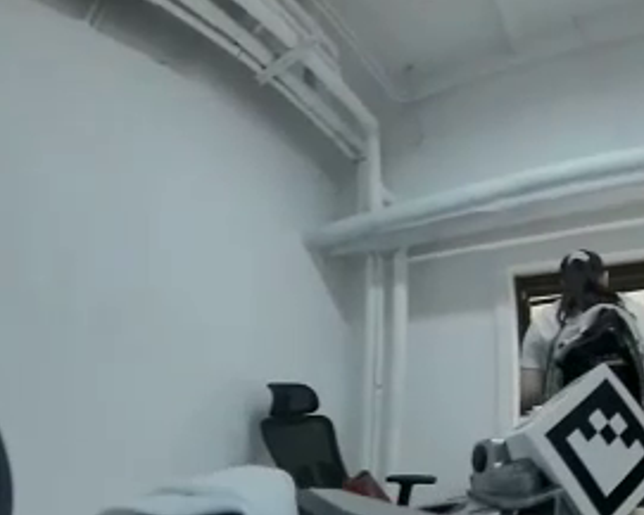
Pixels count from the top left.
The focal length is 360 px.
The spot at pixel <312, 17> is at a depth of 6.8 ft.
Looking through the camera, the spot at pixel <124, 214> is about 4.7 ft away.
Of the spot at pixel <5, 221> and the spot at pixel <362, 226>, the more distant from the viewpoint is the spot at pixel <362, 226>.
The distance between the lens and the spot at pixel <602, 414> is 0.6 ft.
